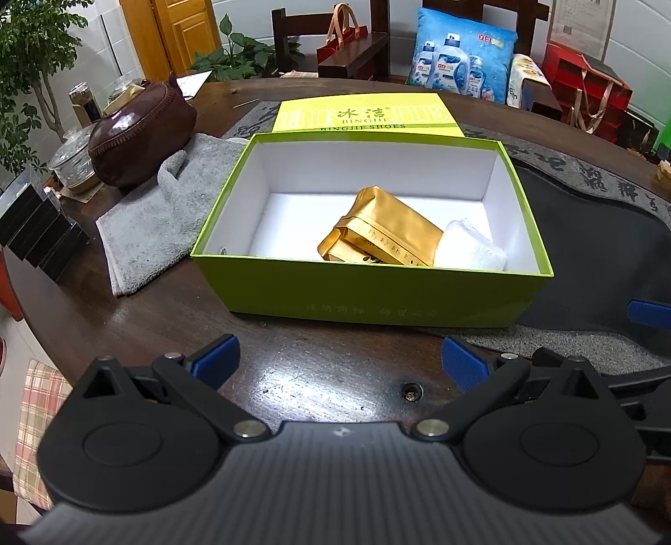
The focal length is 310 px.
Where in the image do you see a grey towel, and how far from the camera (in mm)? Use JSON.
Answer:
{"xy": [154, 218], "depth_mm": 396}

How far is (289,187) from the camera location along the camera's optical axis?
39.8 cm

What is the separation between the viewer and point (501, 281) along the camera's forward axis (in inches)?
8.30

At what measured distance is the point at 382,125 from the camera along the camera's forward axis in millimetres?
438

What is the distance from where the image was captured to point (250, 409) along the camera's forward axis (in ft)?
0.806

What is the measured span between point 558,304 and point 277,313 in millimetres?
300

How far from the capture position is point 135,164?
1.305 ft

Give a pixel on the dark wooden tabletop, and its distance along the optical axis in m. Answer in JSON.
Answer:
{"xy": [134, 318], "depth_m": 0.305}

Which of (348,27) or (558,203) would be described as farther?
(348,27)

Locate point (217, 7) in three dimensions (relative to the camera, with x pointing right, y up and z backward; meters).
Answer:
(-0.739, 1.514, -1.271)

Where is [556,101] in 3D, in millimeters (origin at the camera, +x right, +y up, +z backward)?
(647, 487, -679)

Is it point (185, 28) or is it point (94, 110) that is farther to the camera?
point (185, 28)

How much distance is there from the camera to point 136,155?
391mm

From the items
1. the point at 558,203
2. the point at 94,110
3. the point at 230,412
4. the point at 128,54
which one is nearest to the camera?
the point at 230,412

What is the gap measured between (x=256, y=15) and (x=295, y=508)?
194.7cm

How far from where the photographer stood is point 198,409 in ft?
0.208

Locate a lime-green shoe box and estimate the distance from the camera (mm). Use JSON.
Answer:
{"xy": [369, 289], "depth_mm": 238}

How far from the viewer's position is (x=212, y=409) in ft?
0.214

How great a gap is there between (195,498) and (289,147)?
1.170 feet

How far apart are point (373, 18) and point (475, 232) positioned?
4.275ft
